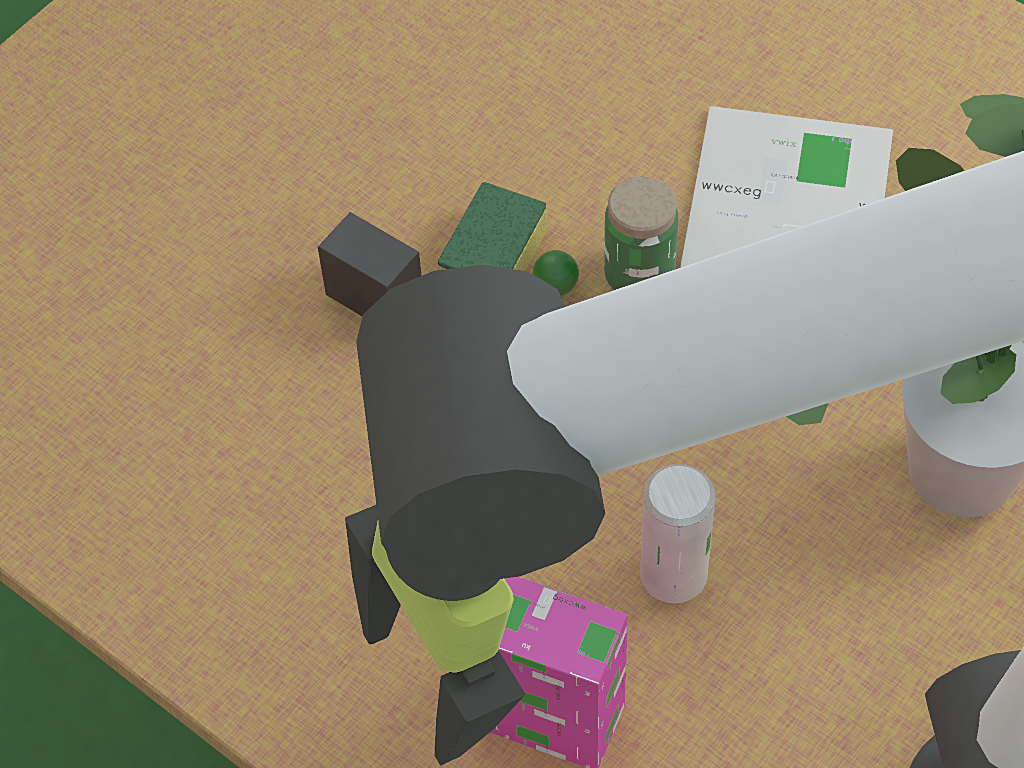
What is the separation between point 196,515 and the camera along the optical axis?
5.904 feet

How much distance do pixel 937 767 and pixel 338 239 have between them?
2.127ft

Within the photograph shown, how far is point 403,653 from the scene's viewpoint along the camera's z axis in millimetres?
1728

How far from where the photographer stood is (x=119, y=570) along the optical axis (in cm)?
177.4

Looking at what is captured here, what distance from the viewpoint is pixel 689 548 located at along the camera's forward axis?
1.665 meters

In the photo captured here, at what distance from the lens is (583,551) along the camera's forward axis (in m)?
1.772

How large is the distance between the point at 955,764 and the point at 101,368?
790 mm

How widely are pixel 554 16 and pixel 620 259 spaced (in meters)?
0.329

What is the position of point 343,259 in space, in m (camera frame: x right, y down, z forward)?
(-0.140, -0.103, 1.844)

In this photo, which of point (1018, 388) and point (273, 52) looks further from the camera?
point (273, 52)

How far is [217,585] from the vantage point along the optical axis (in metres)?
1.765

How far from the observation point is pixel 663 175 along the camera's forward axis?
6.467 ft

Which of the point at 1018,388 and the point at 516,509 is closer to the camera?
the point at 516,509

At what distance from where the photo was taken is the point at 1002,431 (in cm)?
169.1

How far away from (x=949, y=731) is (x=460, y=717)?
472 millimetres

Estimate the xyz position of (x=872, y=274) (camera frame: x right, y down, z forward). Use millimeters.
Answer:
(161, -49, 992)

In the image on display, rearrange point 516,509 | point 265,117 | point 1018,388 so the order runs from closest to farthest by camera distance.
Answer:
point 516,509 → point 1018,388 → point 265,117

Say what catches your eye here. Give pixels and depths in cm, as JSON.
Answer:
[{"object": "can", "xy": [676, 533], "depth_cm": 164.3}, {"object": "ball", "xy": [557, 270], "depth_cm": 187.3}]
